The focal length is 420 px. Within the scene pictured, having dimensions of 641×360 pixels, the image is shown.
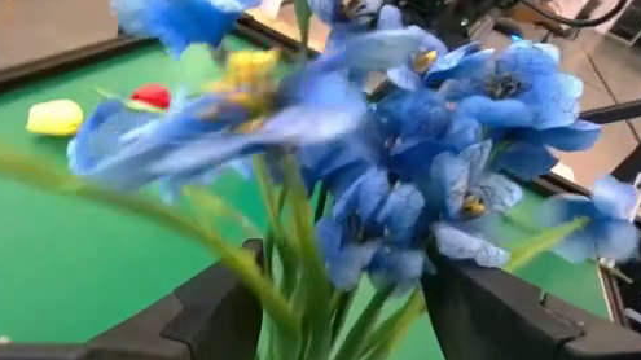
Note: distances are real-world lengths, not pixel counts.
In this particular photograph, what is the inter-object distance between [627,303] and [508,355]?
0.872 m

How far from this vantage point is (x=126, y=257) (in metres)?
0.340

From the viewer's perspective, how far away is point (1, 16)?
204.9cm

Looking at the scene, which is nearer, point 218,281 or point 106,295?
point 218,281

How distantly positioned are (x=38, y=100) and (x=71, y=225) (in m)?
0.186

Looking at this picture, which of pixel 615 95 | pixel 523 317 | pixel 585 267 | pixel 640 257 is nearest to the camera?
pixel 523 317

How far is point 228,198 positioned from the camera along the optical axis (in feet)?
1.429

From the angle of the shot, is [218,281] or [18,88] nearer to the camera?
[218,281]

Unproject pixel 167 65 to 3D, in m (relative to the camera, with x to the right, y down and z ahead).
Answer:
(-0.219, -0.164, 0.593)

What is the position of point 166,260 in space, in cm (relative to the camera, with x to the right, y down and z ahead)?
(-13.1, 6.9, 35.1)

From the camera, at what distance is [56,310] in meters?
0.287

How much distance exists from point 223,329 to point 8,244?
1.081ft

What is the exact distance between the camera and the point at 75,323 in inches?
11.23

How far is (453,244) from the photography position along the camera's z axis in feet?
0.298

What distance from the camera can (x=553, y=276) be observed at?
21.23 inches

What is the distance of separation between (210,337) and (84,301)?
291mm

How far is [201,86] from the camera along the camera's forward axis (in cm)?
58.1
